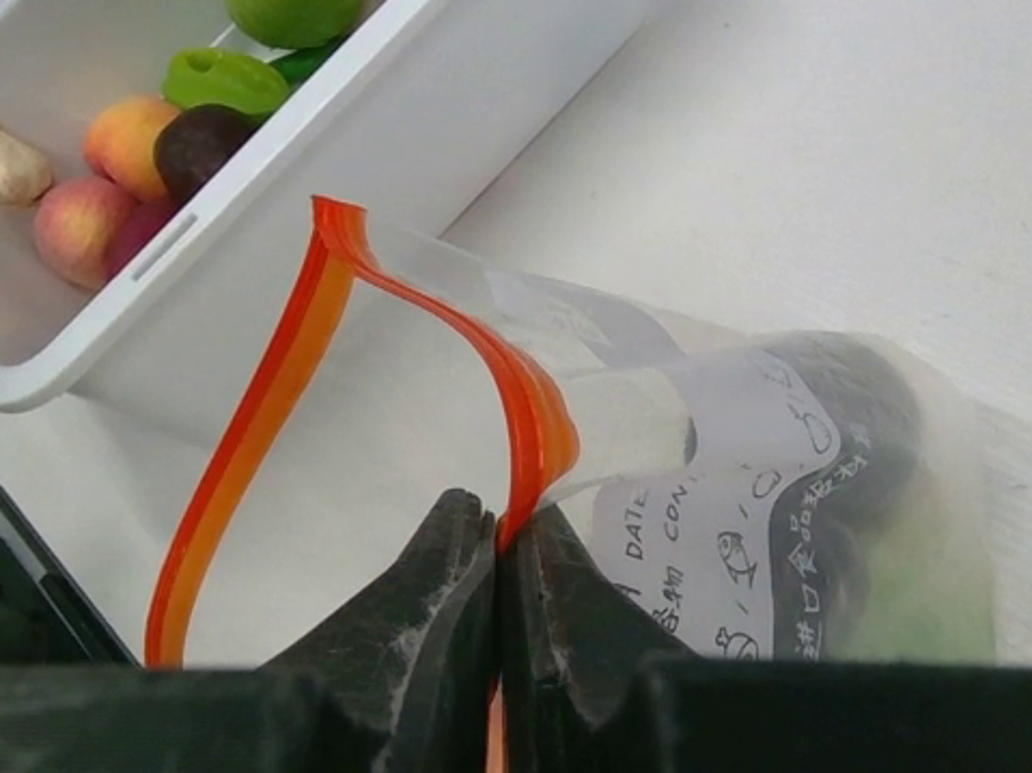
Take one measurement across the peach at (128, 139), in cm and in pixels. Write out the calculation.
Actual span ≈ 5.9 cm
Opposite edges: (122, 188), (135, 98)
Apparent span = √((135 - 122)² + (188 - 98)²) = 91 px
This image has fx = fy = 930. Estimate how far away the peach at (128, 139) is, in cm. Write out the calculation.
Distance from the camera = focal length · actual span / apparent span = 930 · 5.9 / 91 = 60.3 cm
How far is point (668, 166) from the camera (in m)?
0.489
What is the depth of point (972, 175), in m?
0.417
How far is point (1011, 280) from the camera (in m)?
0.390
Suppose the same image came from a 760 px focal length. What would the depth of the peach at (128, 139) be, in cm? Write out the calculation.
Distance from the camera = focal length · actual span / apparent span = 760 · 5.9 / 91 = 49.3 cm
